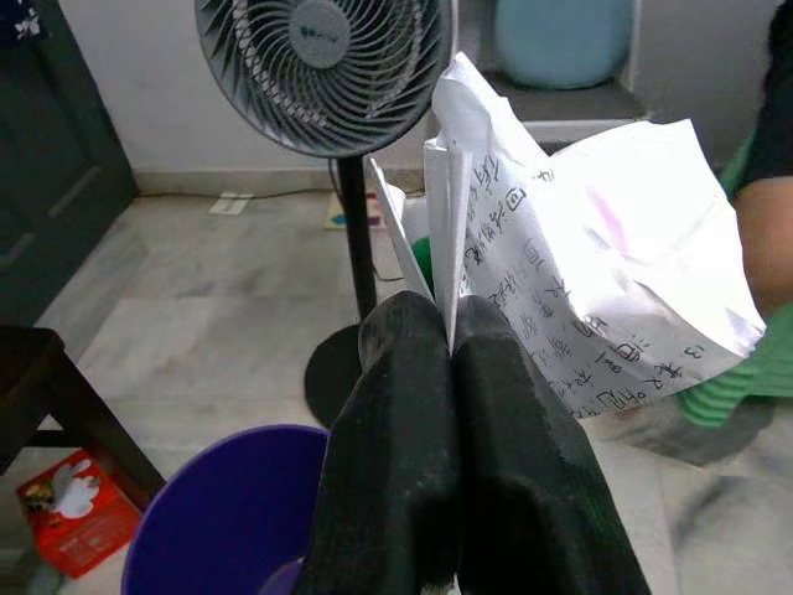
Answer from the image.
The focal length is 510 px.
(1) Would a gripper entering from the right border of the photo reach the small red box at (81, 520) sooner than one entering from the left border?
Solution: no
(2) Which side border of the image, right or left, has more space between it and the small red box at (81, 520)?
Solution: right
